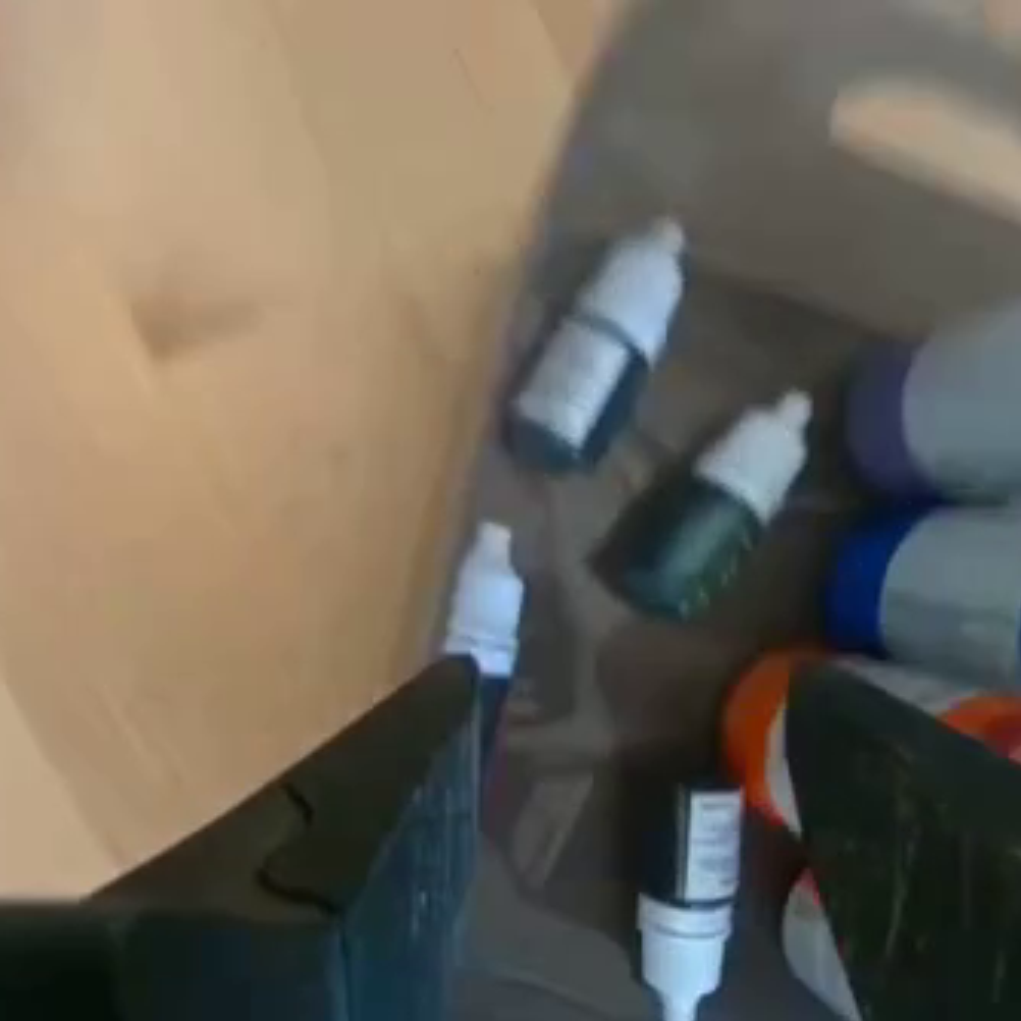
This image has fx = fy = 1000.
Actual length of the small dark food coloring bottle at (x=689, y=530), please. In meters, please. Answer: 0.051 m
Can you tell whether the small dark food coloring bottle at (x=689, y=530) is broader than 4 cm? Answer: no
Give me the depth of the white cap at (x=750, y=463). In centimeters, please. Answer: 18.7 cm
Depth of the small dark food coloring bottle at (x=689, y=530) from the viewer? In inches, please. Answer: 7.2 in
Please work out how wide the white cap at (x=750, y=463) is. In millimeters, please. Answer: 15 mm
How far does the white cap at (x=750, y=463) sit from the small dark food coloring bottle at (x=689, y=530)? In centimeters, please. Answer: 1.7 cm
